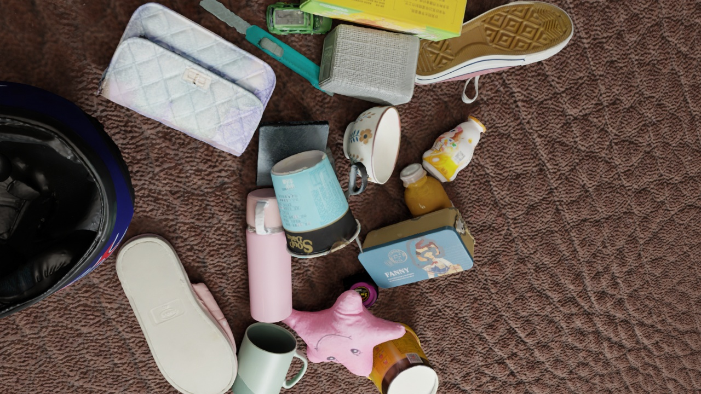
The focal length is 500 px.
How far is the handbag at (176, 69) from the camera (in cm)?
64.2
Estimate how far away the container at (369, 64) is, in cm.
69.4
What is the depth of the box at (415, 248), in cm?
79.2
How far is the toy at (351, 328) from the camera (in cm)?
81.6
